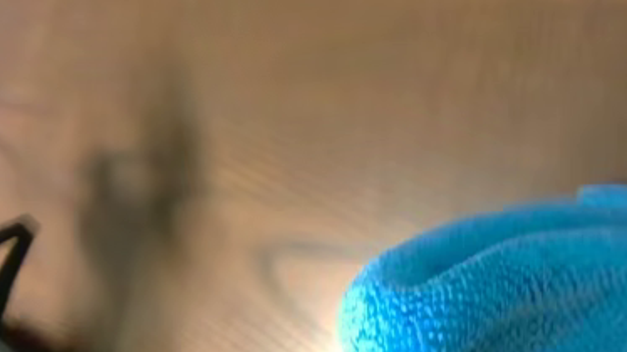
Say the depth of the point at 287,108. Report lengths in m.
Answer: 0.398 m.
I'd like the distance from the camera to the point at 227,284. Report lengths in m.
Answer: 0.408 m.
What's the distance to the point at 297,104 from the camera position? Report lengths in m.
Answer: 0.394 m.
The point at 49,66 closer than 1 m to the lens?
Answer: Yep.
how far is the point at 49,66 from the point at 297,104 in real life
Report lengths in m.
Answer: 0.296 m.
